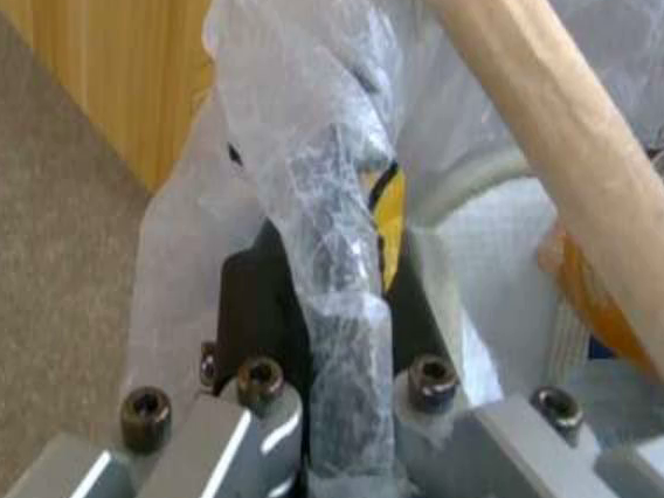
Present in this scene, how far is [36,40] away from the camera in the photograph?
1.769 feet

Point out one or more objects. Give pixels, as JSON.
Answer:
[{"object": "stick", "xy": [561, 116]}]

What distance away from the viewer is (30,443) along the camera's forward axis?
1.191ft

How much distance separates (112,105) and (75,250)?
107 millimetres

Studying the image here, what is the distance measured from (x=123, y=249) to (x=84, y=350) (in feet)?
0.263

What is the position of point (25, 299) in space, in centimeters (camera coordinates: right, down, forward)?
(-23.7, 2.9, 41.4)

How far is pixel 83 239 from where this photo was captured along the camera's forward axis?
459 mm

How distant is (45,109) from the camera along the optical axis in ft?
1.697

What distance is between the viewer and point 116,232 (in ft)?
1.552

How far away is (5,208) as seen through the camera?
0.449m

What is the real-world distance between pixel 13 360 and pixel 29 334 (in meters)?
0.020

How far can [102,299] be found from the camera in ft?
1.433

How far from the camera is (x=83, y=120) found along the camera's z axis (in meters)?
0.523

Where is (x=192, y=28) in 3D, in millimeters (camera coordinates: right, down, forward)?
(-101, -120, 400)
